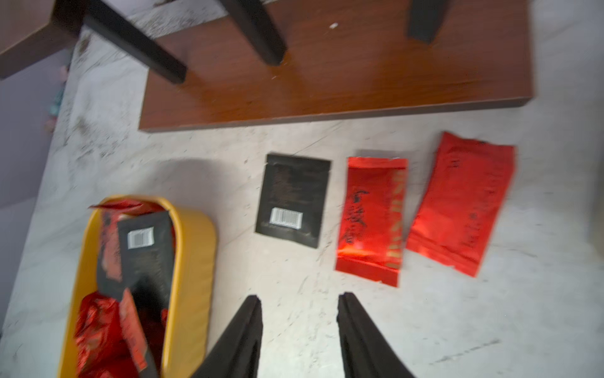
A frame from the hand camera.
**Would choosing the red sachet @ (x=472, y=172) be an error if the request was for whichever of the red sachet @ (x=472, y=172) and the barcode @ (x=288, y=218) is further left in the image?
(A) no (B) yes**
(B)

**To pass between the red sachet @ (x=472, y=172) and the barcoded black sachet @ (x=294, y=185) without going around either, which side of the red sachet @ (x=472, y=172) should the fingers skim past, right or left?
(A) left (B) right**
(A)

